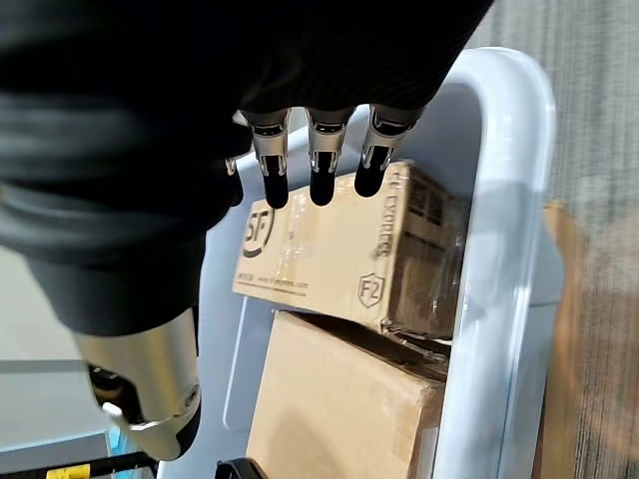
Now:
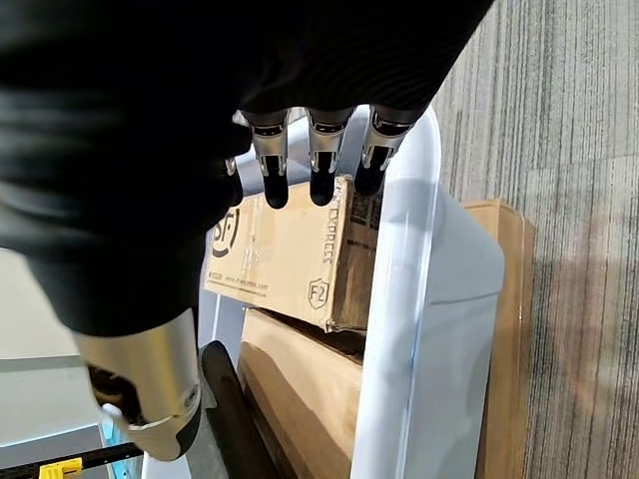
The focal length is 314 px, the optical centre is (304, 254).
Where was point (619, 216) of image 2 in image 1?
out of view
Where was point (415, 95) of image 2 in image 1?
on the gripper
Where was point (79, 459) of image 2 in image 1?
[86, 466]
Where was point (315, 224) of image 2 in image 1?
[367, 214]
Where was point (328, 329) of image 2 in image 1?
[384, 330]
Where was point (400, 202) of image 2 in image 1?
[505, 172]
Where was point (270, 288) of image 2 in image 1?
[310, 287]
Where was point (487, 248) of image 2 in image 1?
[551, 252]
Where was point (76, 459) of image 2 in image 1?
[83, 466]
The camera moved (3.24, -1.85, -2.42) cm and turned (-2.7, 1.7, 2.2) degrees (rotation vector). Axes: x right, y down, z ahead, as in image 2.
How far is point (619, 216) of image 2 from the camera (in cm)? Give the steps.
In image 1: out of view, so can't triangulate
Estimated depth ≈ 39.0 cm
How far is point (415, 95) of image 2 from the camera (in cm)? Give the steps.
In image 1: it moves with the camera, so can't triangulate
Estimated depth ≈ 8.9 cm
